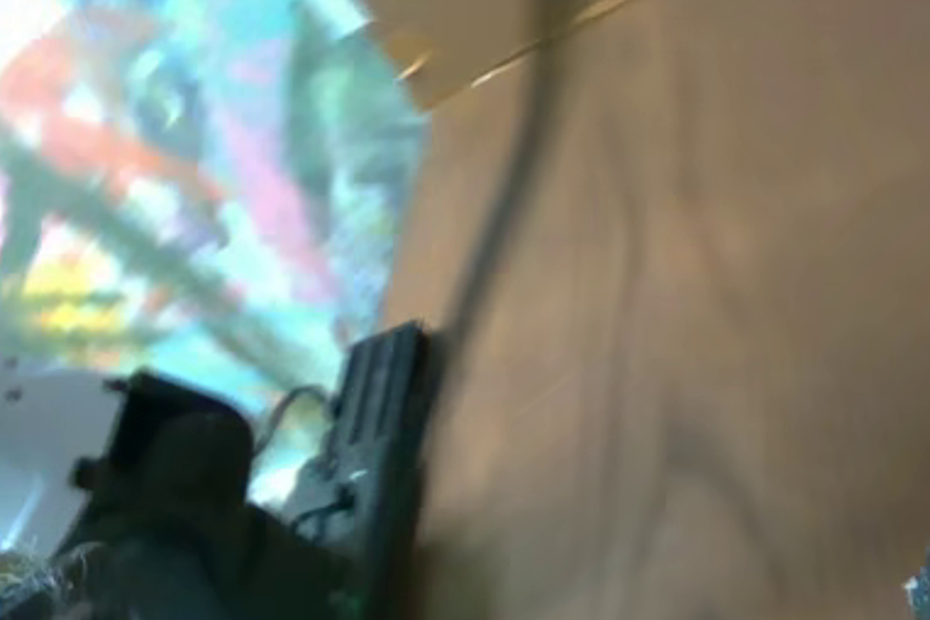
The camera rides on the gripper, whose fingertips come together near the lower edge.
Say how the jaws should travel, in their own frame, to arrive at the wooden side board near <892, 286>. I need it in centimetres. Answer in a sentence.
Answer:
The hand-frame displacement from the fingertips to the wooden side board near <892, 286> is 18.0 cm right, 6.9 cm down and 27.2 cm forward.
